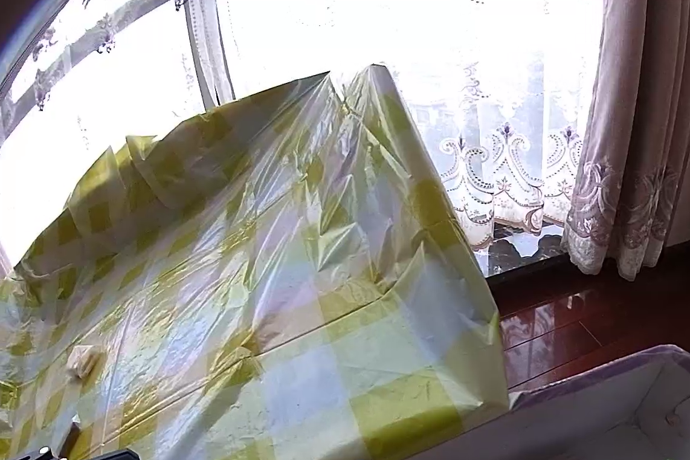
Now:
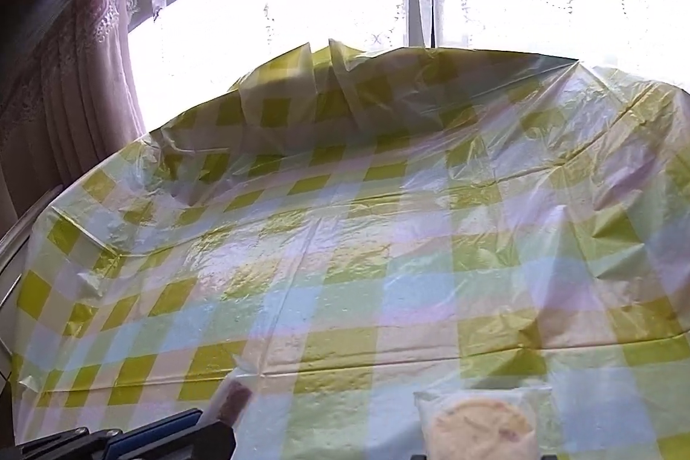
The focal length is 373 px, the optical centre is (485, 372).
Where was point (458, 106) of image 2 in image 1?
[237, 156]
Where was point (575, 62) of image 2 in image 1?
[326, 75]
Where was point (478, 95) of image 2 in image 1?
[251, 139]
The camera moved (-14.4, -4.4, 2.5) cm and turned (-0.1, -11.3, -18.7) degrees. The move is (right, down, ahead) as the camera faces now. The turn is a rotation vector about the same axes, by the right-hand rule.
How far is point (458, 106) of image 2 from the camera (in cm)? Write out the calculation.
In image 1: (237, 156)
Lens distortion: too large to triangulate
Depth by eye ≈ 47.4 cm
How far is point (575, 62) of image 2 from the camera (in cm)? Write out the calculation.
In image 1: (326, 75)
Lens distortion: too large to triangulate
Depth by eye ≈ 41.8 cm
